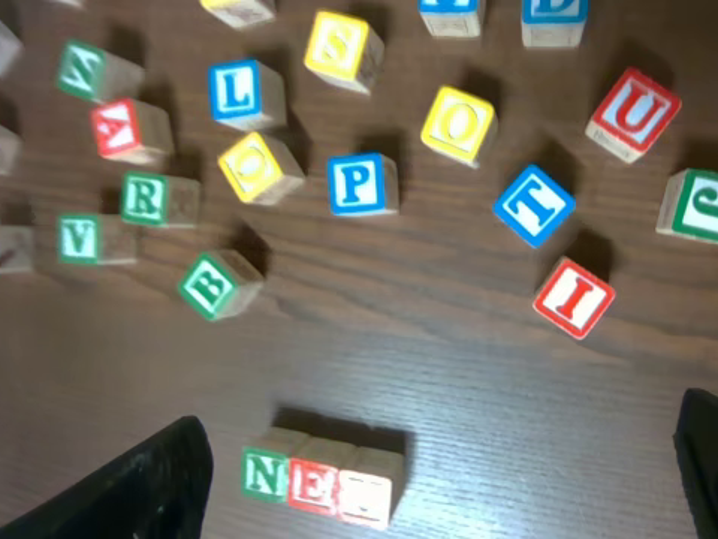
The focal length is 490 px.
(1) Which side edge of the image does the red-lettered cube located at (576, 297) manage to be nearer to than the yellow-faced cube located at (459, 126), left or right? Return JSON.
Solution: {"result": "right"}
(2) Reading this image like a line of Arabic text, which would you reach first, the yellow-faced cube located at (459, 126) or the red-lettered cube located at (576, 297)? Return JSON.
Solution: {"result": "the red-lettered cube"}
